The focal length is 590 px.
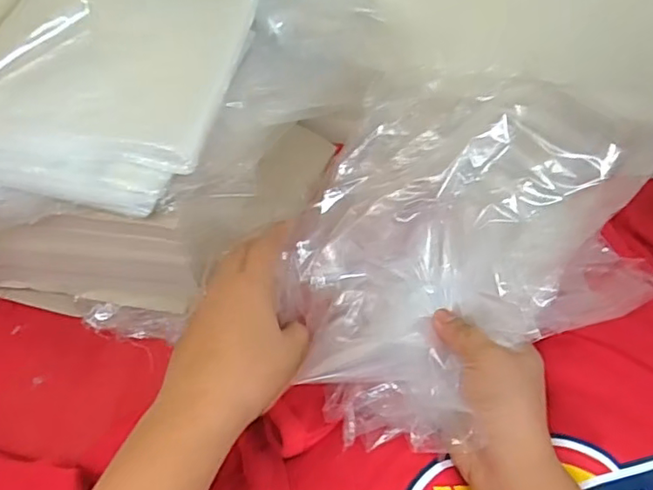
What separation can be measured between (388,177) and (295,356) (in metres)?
0.175

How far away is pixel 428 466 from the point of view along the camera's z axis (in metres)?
0.383

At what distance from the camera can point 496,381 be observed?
387 mm

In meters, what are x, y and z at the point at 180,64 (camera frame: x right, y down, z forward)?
(-0.119, -0.146, 0.482)

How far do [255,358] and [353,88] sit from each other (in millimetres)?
275

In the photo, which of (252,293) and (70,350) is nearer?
(252,293)

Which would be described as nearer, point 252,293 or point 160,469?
point 160,469

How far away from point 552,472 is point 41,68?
1.534 feet

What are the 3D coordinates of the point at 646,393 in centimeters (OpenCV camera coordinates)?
(23.6, 11.0, 42.6)

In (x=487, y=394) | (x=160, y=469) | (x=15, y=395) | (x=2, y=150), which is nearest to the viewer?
(x=160, y=469)

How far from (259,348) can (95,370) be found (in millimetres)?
215

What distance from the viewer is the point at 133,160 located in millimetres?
430

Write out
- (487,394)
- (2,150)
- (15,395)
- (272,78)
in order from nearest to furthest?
1. (487,394)
2. (2,150)
3. (15,395)
4. (272,78)

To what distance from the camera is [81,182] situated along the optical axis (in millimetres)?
436

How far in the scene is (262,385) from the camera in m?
0.359

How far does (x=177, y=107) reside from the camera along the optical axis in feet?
1.518

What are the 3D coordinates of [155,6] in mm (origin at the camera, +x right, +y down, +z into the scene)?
(-154, -215, 537)

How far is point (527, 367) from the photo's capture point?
0.403 meters

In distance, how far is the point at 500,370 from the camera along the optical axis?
39.2 centimetres

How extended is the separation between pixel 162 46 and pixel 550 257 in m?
0.351

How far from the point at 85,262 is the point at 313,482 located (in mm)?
256

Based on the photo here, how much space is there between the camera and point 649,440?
1.323 feet
